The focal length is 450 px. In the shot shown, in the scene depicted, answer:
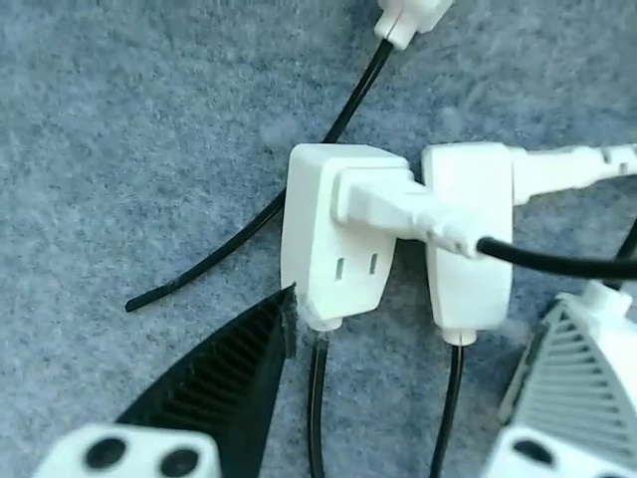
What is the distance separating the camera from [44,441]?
19.6 centimetres

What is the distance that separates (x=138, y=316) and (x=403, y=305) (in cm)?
10.1

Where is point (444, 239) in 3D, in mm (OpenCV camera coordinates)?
(28, -1, 98)

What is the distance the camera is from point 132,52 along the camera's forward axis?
0.150m

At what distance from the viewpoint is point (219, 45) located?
144 mm

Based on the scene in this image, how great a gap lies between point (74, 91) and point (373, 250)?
0.118m

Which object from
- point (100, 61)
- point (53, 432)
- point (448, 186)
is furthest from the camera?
point (53, 432)

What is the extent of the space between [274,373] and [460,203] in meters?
0.065

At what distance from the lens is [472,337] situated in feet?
0.434

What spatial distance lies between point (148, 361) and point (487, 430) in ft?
0.422

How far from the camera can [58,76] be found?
15.7 centimetres

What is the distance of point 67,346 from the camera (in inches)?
7.26

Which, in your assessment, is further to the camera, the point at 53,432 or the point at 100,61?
the point at 53,432

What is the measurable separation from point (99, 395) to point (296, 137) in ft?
0.442

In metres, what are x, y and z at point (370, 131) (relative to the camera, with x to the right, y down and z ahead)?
(0.017, -0.034, 0.140)

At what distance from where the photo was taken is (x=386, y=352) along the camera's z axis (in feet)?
0.510

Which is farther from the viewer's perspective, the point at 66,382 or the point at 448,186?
the point at 66,382

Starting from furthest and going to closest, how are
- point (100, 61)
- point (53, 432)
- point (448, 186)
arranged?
1. point (53, 432)
2. point (100, 61)
3. point (448, 186)

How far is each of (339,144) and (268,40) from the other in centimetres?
4.2

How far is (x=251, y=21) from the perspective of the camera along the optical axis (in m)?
0.140

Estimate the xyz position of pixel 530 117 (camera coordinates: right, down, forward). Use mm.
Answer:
(62, -36, 132)

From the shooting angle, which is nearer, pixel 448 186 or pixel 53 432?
pixel 448 186

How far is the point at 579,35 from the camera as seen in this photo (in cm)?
12.6
